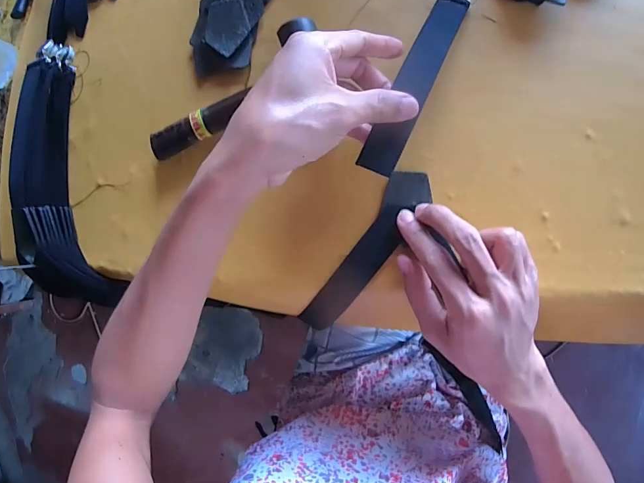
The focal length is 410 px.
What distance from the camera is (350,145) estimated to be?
0.30m

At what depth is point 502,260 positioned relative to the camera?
0.831ft

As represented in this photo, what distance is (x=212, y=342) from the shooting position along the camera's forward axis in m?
1.21

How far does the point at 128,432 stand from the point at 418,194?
11.19 inches

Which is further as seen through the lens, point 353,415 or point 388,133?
point 353,415

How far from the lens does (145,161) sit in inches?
13.21

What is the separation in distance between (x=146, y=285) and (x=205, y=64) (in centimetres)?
19.2

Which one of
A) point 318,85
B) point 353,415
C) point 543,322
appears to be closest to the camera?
point 318,85

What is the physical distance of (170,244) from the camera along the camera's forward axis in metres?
0.24

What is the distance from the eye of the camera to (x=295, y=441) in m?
0.36

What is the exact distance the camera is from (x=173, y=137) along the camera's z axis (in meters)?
0.31

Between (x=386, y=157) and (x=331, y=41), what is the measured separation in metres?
0.09

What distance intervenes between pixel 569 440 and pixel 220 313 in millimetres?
1059

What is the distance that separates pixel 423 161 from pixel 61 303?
1501mm

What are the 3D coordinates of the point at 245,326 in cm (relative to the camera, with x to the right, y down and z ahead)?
(-23.2, 25.3, 118.8)

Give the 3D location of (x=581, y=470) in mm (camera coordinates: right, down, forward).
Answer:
(239, 215, 276)

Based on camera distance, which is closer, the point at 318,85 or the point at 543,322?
the point at 318,85

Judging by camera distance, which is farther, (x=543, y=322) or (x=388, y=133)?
(x=543, y=322)

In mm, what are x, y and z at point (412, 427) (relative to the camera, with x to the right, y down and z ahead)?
(96, 201, 397)

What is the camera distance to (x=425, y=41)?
261 millimetres

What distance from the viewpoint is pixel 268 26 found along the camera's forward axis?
0.30 meters

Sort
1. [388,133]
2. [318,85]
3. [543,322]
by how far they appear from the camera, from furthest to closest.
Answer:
[543,322]
[388,133]
[318,85]

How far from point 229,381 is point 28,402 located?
1.20 metres
